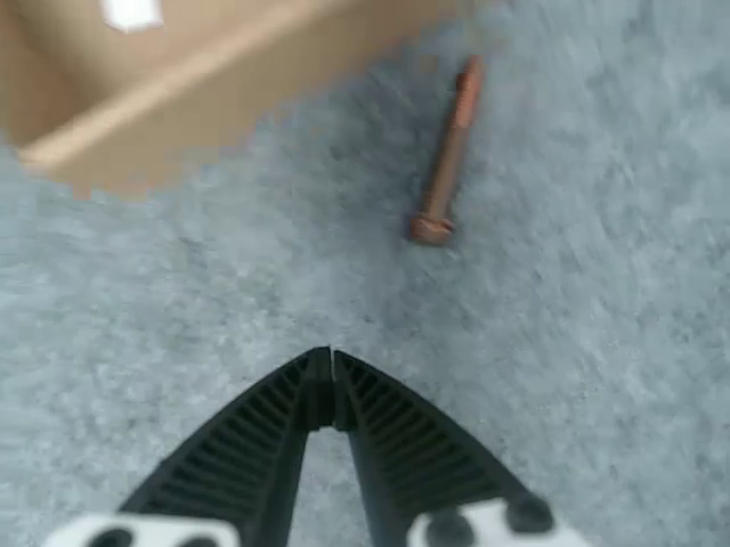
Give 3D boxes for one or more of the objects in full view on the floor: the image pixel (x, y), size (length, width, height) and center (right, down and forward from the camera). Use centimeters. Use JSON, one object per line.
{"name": "rusty metal bolt", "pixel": [431, 226], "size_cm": [7.7, 1.5, 1.7], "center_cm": [3.4, -4.8, 20.2]}

